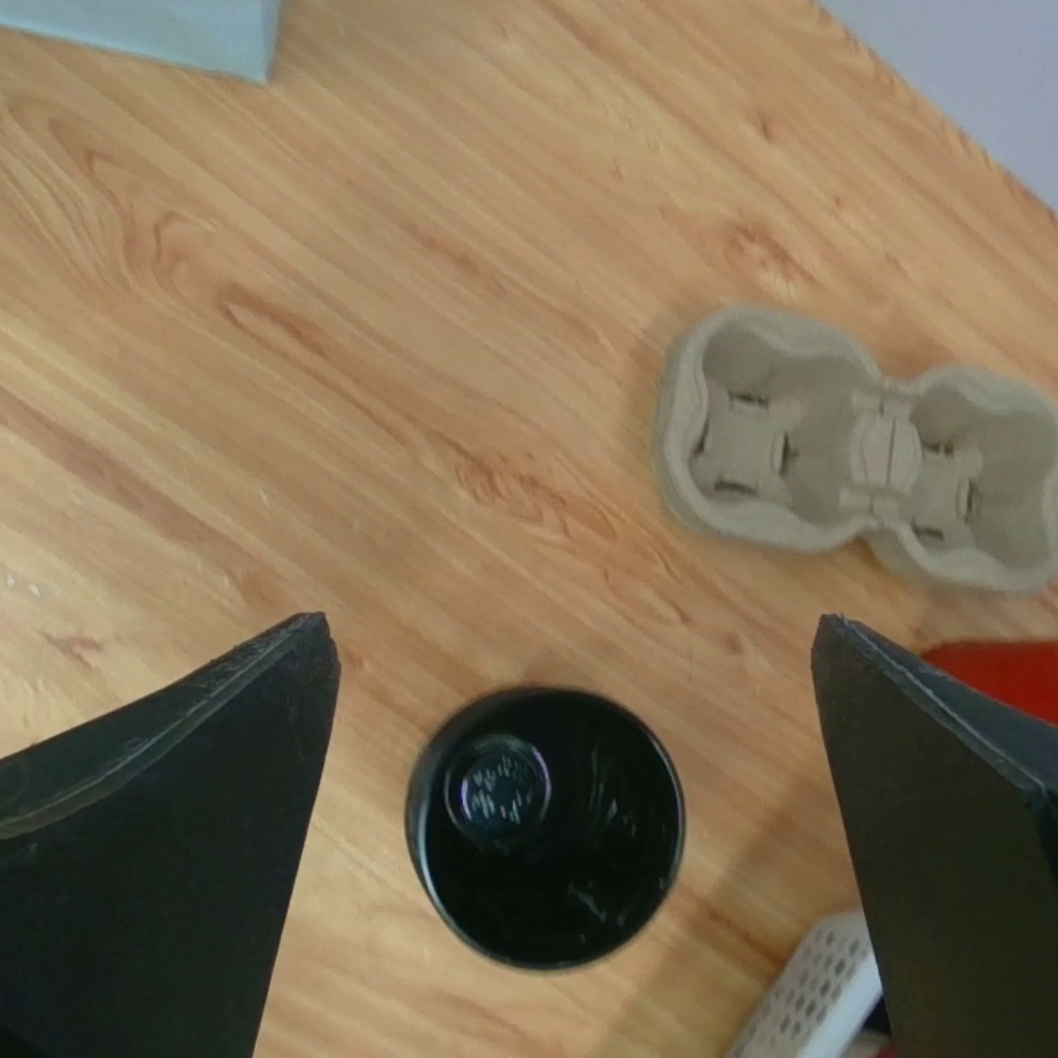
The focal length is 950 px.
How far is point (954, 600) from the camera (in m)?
0.51
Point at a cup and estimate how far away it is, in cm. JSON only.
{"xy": [547, 826], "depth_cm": 38.2}
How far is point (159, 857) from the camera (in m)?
0.09
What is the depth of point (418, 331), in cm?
44.3
